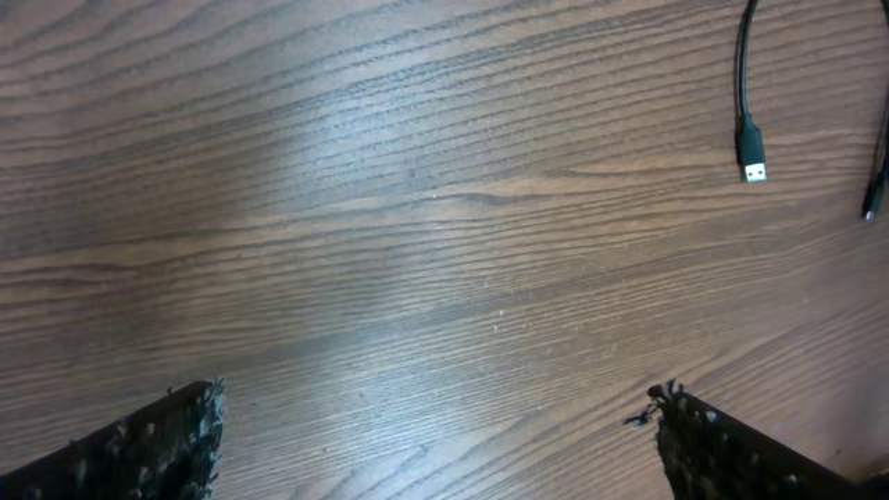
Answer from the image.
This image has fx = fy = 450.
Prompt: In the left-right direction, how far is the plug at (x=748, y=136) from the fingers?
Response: The lateral offset of the plug at (x=748, y=136) from the gripper fingertips is 8.5 inches to the right.

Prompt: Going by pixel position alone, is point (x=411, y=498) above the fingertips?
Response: No.

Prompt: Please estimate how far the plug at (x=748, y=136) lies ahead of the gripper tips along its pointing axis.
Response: The forward distance from the fingertips along the tool axis to the plug at (x=748, y=136) is 10.0 inches.

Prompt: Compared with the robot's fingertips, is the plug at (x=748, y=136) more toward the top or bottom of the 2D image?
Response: The plug at (x=748, y=136) is closer to the top edge than the robot's fingertips.

